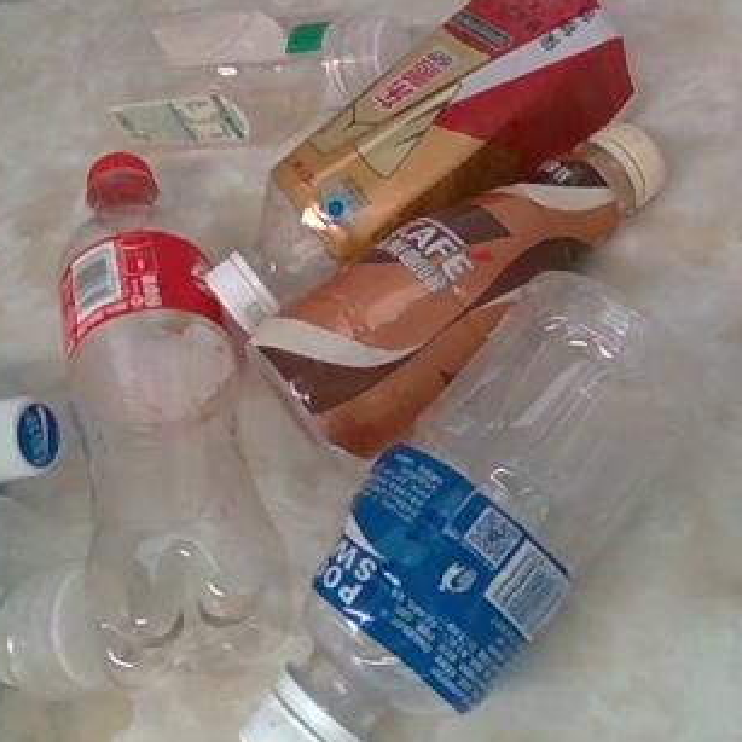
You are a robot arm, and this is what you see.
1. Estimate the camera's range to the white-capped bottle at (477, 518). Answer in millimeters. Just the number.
249
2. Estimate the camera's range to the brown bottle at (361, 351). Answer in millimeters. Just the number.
299
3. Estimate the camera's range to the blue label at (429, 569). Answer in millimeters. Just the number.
245
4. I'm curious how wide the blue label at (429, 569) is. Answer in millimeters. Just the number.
57
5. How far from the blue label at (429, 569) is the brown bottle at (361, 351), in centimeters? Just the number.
7.8
